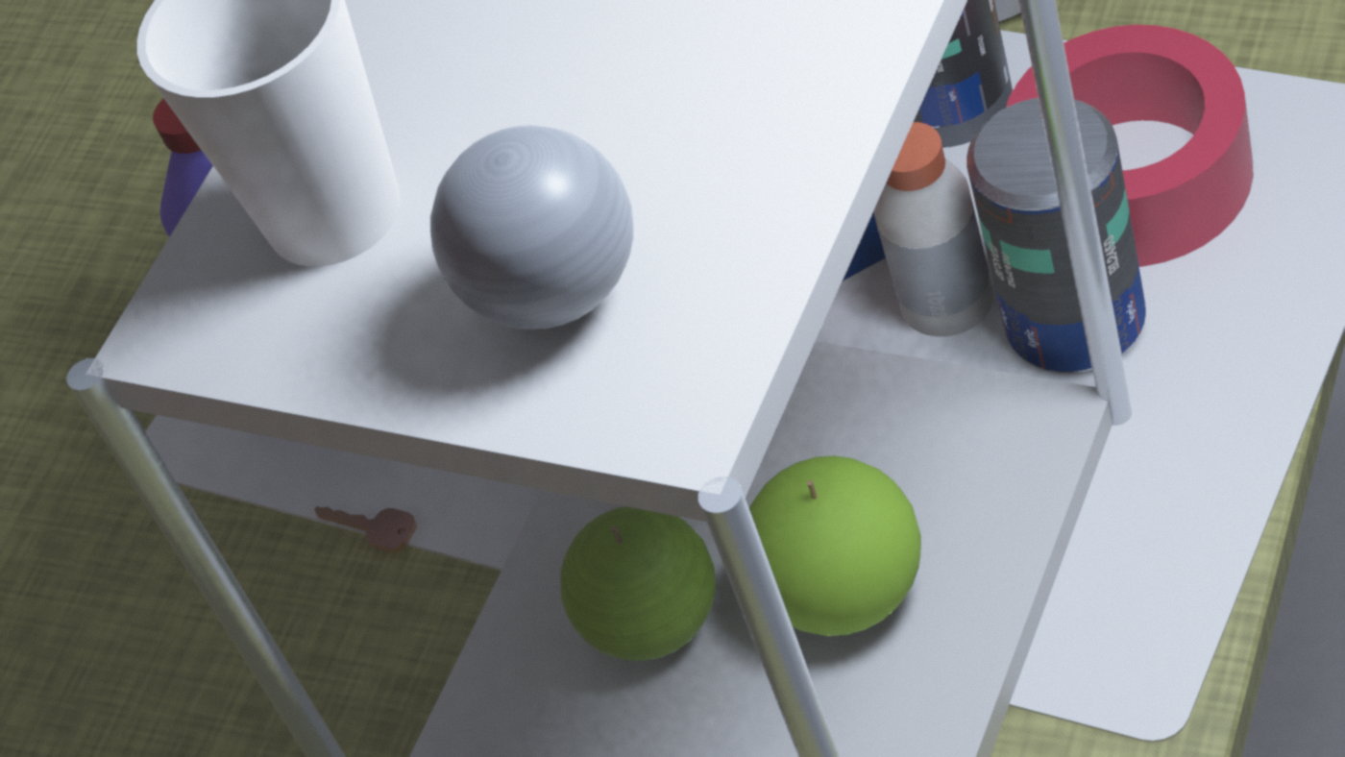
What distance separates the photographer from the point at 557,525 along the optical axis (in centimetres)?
131.1

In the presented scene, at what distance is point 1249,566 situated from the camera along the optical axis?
1232mm

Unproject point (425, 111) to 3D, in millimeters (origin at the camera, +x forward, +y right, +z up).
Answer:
(1034, -89, 96)

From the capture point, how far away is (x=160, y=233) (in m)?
1.52

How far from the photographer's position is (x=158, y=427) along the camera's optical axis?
4.702 ft

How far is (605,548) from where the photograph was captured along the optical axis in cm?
121.8

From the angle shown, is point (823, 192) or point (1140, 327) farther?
point (1140, 327)

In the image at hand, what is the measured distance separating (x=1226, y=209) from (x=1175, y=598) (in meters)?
0.21

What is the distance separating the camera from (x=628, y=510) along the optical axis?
1233mm

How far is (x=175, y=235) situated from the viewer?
1.02 metres

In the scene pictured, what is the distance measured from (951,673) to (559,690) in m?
0.17

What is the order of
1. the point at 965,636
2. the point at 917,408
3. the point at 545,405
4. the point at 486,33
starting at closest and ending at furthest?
the point at 545,405
the point at 486,33
the point at 965,636
the point at 917,408

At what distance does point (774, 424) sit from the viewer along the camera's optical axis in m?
0.93

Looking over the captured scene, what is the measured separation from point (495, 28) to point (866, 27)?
0.14m

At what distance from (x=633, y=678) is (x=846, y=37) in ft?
1.17

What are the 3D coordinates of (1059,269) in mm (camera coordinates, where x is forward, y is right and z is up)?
(1257, 170, 48)

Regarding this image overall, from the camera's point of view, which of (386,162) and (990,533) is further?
(990,533)
